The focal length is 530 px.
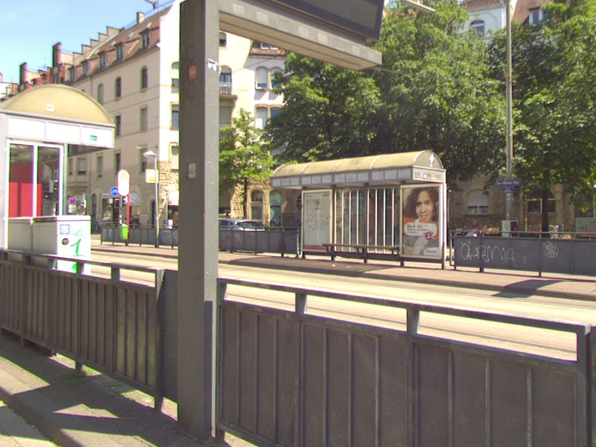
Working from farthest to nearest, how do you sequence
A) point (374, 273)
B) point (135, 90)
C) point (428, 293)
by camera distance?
1. point (135, 90)
2. point (374, 273)
3. point (428, 293)

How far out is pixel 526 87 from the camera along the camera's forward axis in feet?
83.1

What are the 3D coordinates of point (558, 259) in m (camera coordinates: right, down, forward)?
(5.59, 0.77, 10.99)

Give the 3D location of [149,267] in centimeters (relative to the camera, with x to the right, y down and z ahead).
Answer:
(-443, 129, 1677)

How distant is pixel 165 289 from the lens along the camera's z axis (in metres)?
11.3

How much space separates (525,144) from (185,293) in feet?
59.6

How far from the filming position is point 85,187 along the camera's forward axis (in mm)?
55197

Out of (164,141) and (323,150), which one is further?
(164,141)

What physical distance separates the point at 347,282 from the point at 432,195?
3.18 m

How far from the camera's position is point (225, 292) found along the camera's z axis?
10.9 m

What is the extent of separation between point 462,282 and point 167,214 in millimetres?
37473

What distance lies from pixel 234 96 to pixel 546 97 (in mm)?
28708

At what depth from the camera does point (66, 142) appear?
23.5 feet

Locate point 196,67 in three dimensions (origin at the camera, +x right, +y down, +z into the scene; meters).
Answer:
(-0.63, -0.95, 3.38)

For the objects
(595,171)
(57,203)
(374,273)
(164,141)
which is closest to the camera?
(57,203)

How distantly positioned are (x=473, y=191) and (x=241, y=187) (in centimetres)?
1935

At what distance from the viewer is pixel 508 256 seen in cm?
1184

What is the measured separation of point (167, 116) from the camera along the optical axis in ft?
148

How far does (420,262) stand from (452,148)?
43.0 ft

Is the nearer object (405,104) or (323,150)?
(405,104)

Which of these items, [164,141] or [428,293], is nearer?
[428,293]

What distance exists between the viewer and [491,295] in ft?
32.0

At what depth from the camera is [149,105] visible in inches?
1818
